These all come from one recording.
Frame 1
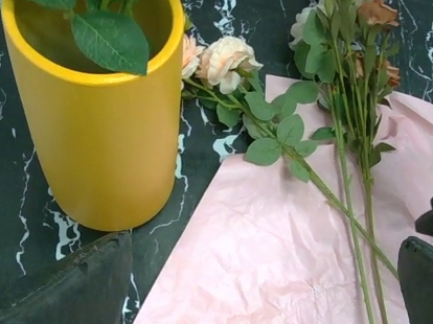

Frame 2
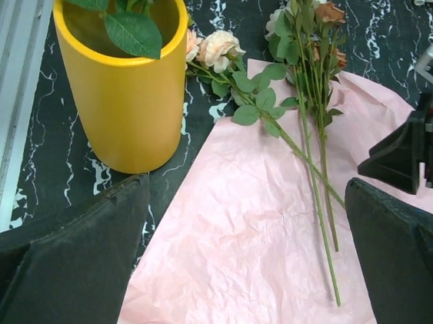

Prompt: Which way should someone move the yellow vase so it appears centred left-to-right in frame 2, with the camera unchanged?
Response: right

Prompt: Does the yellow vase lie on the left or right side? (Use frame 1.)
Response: left

